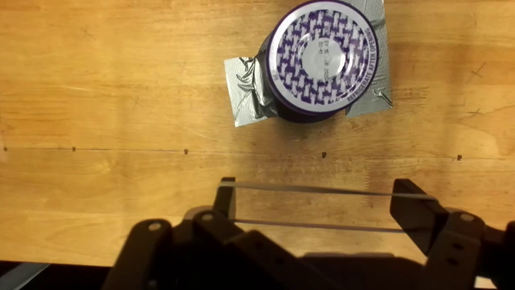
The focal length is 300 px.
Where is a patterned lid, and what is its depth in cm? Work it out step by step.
Location: (322, 56)
Edge pixels: (267, 57), (378, 57)
Size in the image = 378 - 267 = 111 px
Actual size ~ 6.4 cm
Depth = focal length * actual size / size in the image = 300 * 6.4 / 111 = 17.3 cm
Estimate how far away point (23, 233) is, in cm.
36.8
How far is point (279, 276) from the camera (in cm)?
7.5
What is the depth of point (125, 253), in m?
0.09
